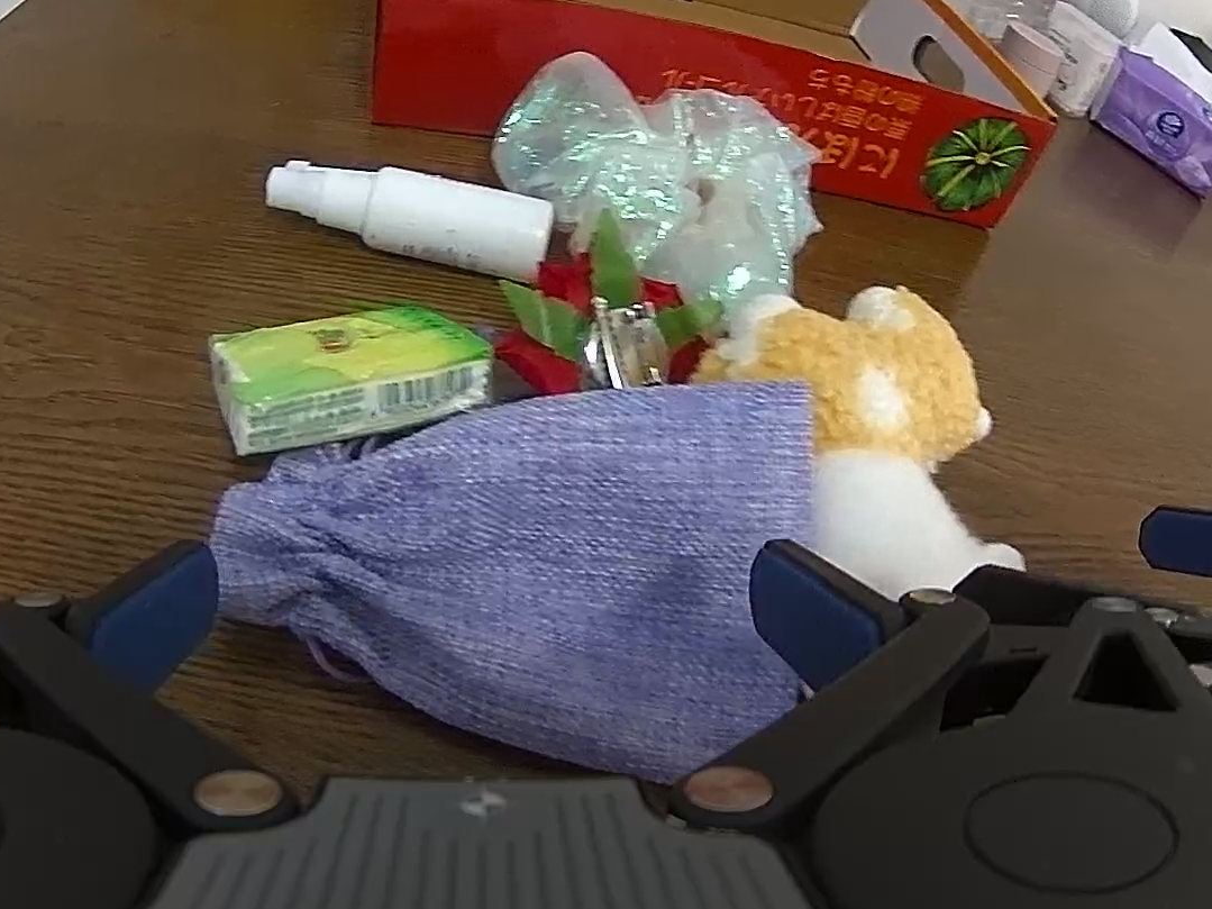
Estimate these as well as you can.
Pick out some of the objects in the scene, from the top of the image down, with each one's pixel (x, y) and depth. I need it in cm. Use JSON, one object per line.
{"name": "iridescent plastic wrap", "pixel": [708, 192], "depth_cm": 27.5}
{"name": "white bottle", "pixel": [419, 215], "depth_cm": 27.1}
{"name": "green box", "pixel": [304, 383], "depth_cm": 19.6}
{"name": "plush toy", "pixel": [892, 384], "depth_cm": 20.3}
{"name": "purple cloth", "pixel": [565, 578], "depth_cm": 18.7}

